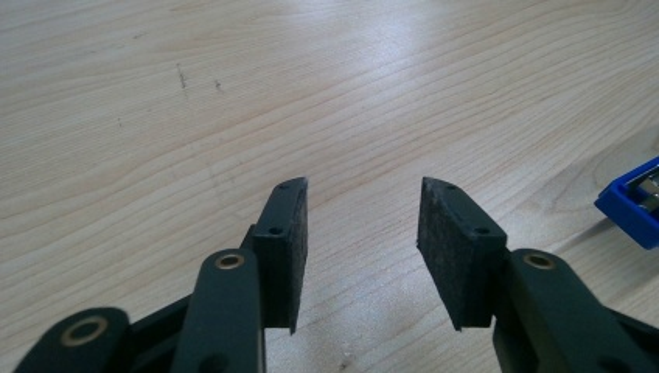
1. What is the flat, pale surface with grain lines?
It is a light wood-grain tabletop.
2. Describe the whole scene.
A dark two-fingered gripper is open above a light wood-grain surface with a few small dark marks. A blue object with some metallic parts is partly visible at the right edge. Nothing is held between the fingers.
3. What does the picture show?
It shows an open black gripper over a pale wooden table, with part of a blue object at the right.
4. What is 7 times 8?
It's 56.
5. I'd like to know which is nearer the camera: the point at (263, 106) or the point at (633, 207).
the point at (633, 207)
